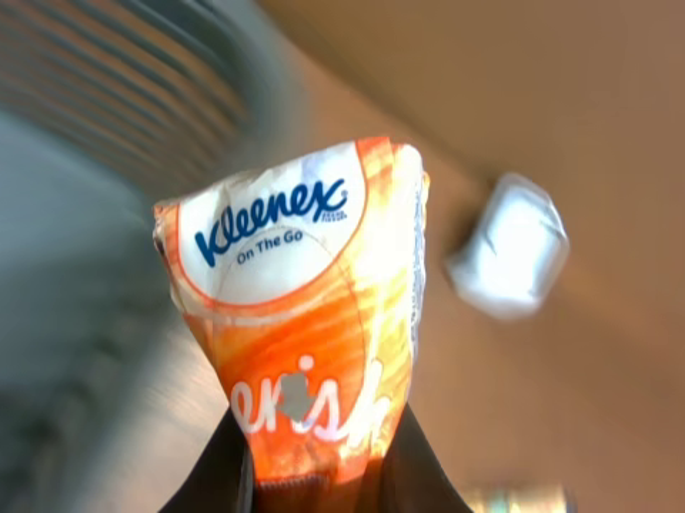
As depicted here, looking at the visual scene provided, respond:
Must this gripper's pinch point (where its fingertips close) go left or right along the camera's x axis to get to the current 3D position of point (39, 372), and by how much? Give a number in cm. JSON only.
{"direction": "left", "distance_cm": 24.6}

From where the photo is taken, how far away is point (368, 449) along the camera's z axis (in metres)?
0.07

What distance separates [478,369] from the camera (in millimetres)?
607

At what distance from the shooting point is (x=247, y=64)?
1.803 ft

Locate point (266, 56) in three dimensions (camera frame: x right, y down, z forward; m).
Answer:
(-0.095, -0.247, 0.563)

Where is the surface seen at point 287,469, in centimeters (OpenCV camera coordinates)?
(-0.9, 3.3, 7.2)

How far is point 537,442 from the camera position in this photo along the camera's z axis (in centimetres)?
62.6

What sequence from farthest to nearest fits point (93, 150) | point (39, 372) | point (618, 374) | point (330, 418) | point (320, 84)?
point (618, 374) > point (320, 84) > point (93, 150) > point (39, 372) > point (330, 418)

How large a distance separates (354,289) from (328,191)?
0.02m

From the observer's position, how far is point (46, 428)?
1.195 feet

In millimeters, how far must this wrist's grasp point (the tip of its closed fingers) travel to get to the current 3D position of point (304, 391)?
26

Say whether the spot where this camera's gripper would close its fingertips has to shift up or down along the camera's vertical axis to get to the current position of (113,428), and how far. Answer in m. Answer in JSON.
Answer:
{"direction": "down", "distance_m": 0.118}

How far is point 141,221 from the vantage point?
1.407 feet

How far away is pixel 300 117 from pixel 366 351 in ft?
1.74

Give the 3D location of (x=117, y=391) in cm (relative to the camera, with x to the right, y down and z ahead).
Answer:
(-20.1, 12.0, 39.7)

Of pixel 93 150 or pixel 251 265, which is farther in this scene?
pixel 93 150

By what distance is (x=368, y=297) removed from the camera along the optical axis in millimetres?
74

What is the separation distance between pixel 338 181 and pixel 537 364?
65.4 cm

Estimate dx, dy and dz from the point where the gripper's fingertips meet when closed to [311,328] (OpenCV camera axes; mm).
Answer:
(4, -23, -22)

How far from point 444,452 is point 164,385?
0.34m

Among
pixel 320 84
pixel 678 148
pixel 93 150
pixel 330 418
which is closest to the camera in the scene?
pixel 330 418

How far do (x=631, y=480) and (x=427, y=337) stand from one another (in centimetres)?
39.2

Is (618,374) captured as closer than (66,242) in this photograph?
No

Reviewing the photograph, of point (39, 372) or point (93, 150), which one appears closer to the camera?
point (39, 372)

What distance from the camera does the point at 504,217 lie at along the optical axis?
2.010 feet

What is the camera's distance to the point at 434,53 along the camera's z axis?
0.53m

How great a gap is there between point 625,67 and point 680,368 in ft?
1.84
